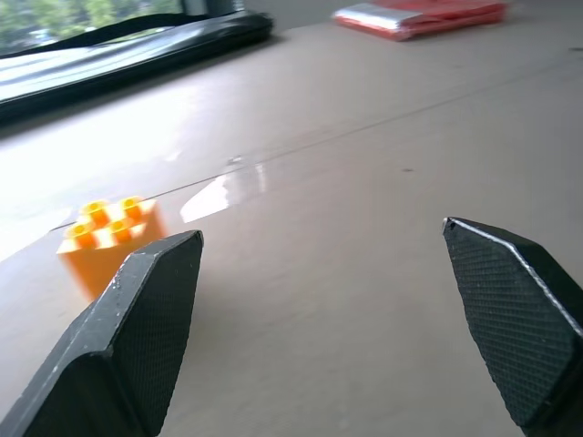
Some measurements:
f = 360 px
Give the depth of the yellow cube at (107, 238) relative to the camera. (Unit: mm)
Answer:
161
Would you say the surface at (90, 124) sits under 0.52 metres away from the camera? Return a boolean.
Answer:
true
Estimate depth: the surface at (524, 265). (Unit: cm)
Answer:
6.8
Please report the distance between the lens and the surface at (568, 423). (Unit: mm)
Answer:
60
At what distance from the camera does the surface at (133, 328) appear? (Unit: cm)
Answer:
6.3
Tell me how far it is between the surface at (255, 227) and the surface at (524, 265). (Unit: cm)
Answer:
16.2
